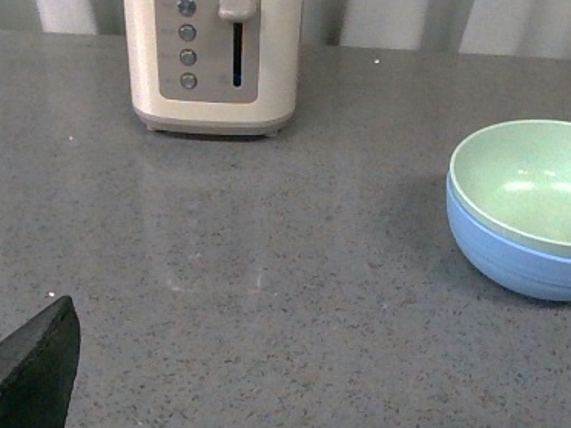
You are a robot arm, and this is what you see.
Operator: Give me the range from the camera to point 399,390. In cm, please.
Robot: 32.6 cm
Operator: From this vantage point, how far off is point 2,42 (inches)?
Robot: 29.8 in
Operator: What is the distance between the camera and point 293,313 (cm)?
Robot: 37.1 cm
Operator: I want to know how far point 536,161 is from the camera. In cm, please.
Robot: 44.4 cm
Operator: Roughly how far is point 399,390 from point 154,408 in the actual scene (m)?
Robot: 0.127 m
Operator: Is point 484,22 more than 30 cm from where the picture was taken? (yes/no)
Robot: Yes
